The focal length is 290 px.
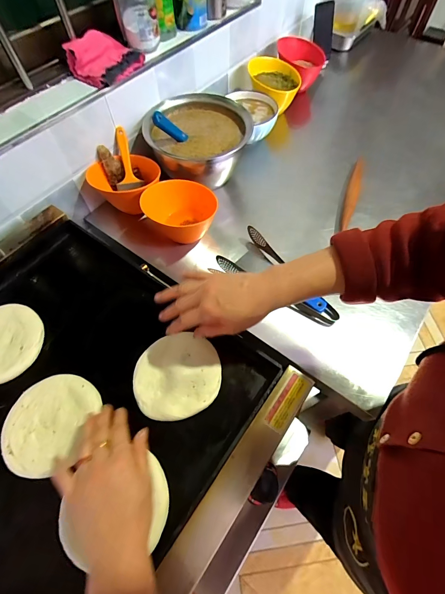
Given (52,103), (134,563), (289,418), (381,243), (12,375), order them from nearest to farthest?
(134,563), (381,243), (289,418), (12,375), (52,103)

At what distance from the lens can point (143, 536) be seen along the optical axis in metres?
0.280

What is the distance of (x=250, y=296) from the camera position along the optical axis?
353 mm

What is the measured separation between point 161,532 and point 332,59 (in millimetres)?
1555

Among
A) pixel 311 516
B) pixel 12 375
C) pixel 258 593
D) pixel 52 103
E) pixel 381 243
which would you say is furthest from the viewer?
pixel 258 593

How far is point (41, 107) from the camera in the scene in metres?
0.592

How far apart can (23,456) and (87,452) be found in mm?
131

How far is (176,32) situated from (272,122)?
0.314 metres

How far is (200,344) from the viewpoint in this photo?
44.2cm

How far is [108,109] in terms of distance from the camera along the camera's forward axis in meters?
0.632

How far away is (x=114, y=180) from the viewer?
0.707 meters

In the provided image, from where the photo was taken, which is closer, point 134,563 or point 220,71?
point 134,563

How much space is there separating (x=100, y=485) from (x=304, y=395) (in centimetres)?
26.3

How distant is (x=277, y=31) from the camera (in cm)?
101.1

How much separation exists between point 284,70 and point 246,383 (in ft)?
3.137

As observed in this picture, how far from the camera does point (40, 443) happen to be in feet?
1.273

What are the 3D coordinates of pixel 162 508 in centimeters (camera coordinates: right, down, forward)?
(-7.2, 25.3, 34.9)

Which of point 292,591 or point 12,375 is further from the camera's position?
point 292,591

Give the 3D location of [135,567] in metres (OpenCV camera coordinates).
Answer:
(-0.078, 0.241, 0.261)

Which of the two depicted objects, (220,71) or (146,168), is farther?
(220,71)

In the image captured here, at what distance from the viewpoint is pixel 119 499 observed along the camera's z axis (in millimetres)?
289

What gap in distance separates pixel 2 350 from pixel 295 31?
1.354m

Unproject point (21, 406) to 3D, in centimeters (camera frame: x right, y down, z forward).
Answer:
(-28.3, 15.5, 41.1)
